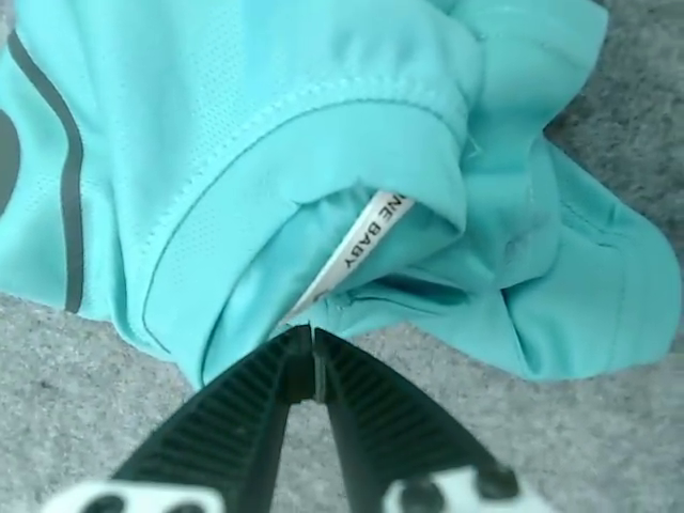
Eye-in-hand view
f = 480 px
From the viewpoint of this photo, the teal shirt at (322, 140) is 105 mm away.
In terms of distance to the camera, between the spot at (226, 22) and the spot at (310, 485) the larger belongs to the spot at (310, 485).
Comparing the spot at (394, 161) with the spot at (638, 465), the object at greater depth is the spot at (638, 465).
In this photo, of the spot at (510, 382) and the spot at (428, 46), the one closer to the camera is the spot at (428, 46).
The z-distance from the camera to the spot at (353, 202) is 108 mm.
